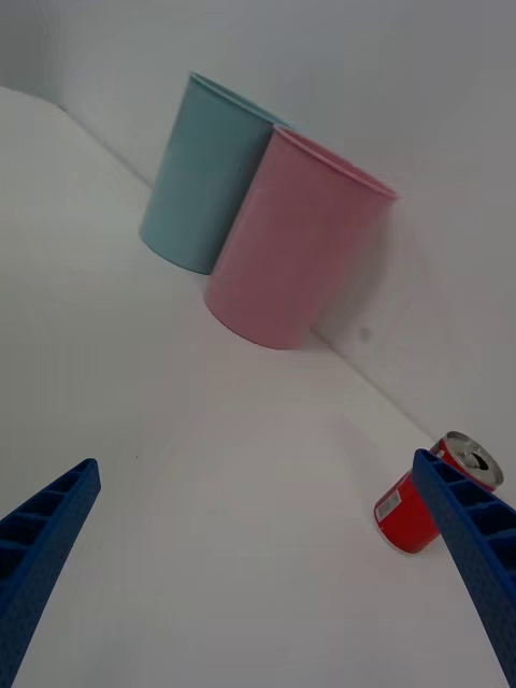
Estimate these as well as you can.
From this vantage point, how far off is the spot at pixel x=229, y=245?
52 cm
what is distance of the spot at pixel x=286, y=262 to the camera
46 cm
From the camera, how far is the spot at pixel x=206, y=401?
40 cm
